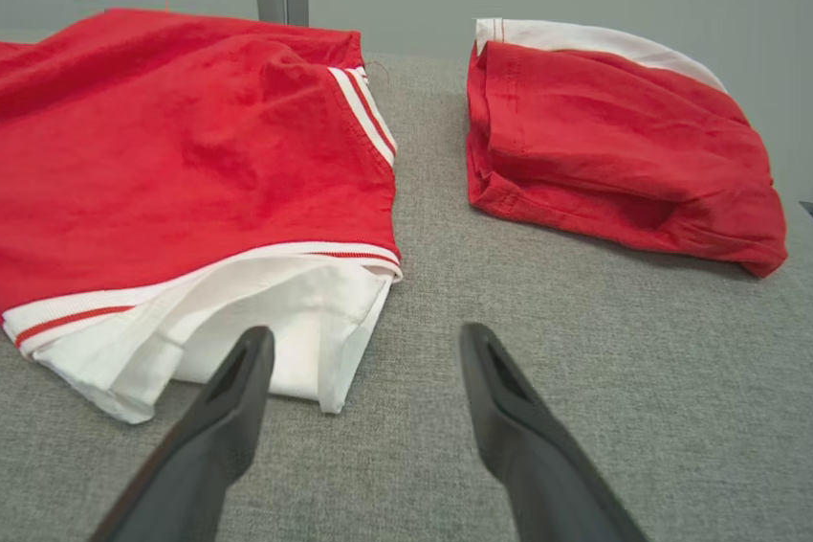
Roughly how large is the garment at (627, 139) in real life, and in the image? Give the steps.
Physical span ≈ 15.3 cm
Edges: (469, 104), (769, 171)
Apparent span = sqrt((769 - 469)^2 + (171 - 104)^2) = 307 px
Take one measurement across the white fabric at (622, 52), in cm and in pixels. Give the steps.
Physical span ≈ 13.3 cm
Edges: (476, 28), (703, 66)
Apparent span = sqrt((703 - 476)^2 + (66 - 28)^2) = 230 px
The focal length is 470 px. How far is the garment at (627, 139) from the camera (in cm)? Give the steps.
Depth = focal length * physical span / apparent span = 470 * 15.3 / 307 = 23.4 cm
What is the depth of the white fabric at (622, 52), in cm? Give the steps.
Depth = focal length * physical span / apparent span = 470 * 13.3 / 230 = 27.2 cm
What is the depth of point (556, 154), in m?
0.22
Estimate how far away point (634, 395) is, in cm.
18.0
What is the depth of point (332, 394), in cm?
16.1
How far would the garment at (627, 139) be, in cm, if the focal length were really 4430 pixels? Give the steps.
Depth = focal length * physical span / apparent span = 4430 * 15.3 / 307 = 220.8 cm
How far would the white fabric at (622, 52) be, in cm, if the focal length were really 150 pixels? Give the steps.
Depth = focal length * physical span / apparent span = 150 * 13.3 / 230 = 8.7 cm
